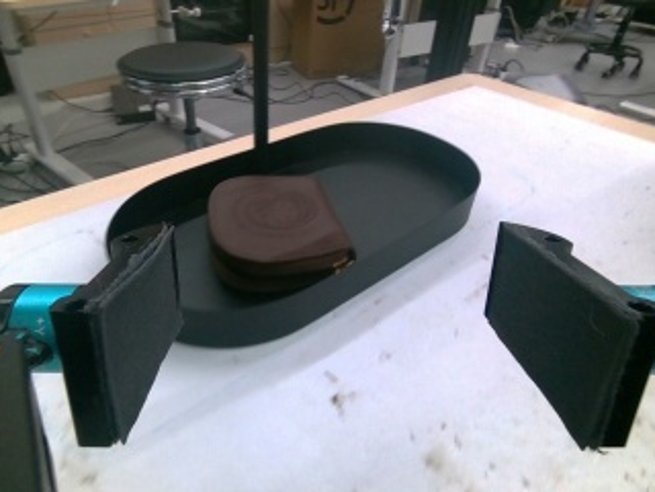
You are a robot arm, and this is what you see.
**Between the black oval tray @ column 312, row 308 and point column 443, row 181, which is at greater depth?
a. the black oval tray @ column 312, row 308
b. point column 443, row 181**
b

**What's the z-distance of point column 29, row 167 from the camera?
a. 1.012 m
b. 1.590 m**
b

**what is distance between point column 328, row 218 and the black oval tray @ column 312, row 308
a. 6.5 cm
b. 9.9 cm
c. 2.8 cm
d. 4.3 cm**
a

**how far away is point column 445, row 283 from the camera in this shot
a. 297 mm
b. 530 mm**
a

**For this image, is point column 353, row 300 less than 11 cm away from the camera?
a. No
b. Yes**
a

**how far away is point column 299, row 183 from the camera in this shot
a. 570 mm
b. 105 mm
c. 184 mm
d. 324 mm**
d

